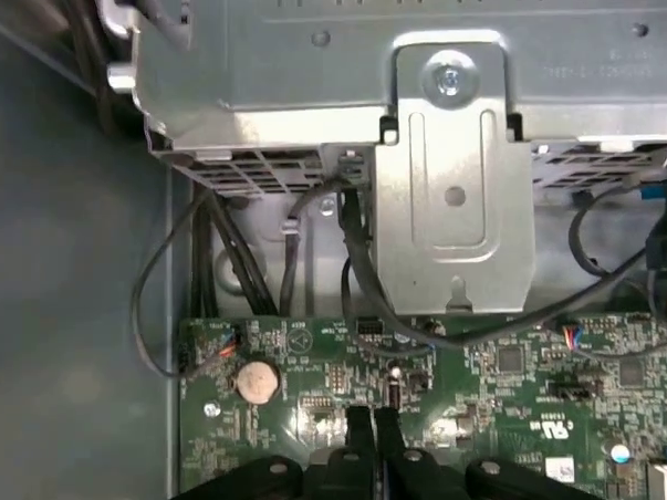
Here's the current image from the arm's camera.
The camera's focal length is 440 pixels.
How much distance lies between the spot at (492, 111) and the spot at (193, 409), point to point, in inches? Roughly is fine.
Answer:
7 in
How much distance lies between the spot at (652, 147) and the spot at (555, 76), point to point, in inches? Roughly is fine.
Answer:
2 in
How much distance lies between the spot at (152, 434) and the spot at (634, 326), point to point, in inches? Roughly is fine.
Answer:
9 in
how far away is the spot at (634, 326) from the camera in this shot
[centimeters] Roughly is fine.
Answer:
21 cm
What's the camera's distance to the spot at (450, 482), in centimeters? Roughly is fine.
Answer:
10 cm
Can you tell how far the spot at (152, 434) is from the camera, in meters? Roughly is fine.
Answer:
0.19 m
